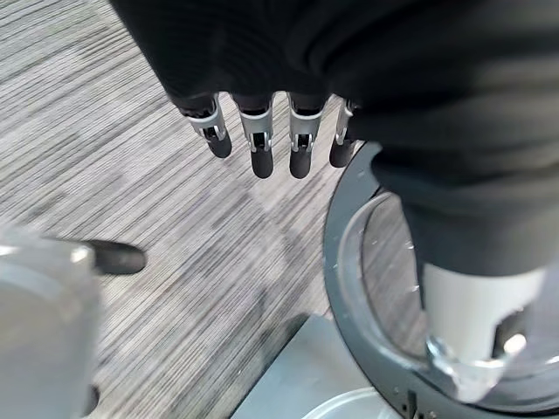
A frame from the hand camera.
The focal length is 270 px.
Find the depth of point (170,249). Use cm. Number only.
56.3
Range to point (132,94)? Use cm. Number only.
53.7
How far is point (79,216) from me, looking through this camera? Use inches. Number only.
19.4
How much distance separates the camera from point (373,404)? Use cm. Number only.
44.6
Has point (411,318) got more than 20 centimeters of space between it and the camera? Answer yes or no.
yes
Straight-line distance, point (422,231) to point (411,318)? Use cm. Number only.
35.8
